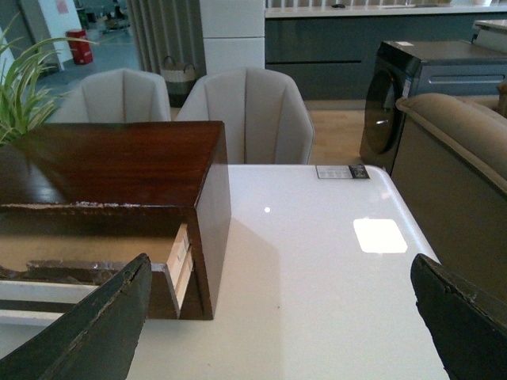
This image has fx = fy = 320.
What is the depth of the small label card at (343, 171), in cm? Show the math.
Physical size ≈ 13.2 cm
Edge pixels: (317, 171), (366, 171)
Size in pixels = 366 − 317 = 49 px
Distance from the camera = focal length × physical size ÷ size in pixels = 320 × 13.2 ÷ 49 = 86.2 cm
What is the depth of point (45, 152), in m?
0.475
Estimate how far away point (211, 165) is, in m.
0.432
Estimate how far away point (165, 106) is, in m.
1.188
